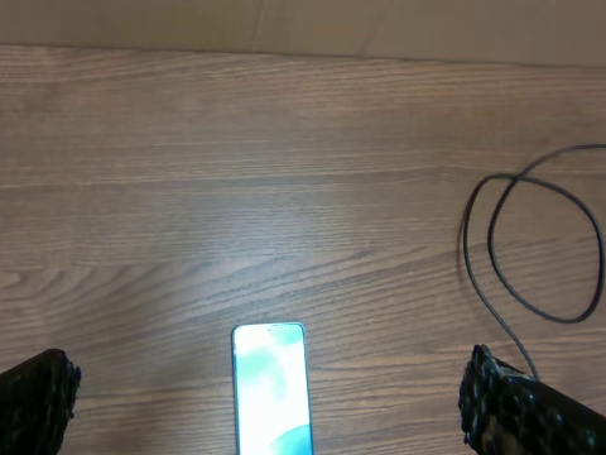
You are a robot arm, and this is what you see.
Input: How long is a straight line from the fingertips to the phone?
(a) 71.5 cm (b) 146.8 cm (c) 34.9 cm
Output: c
